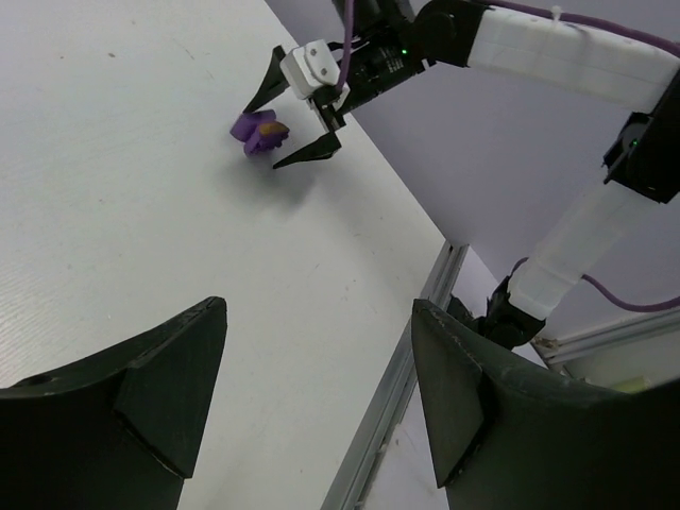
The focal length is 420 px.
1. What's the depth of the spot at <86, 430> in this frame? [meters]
0.067 m
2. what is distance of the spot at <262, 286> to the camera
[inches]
17.8 in
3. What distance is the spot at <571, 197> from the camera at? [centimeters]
75.2 cm
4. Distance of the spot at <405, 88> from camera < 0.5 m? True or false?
false
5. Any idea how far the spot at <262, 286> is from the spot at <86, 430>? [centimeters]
38.7 cm
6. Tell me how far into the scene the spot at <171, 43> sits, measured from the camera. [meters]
0.520 m
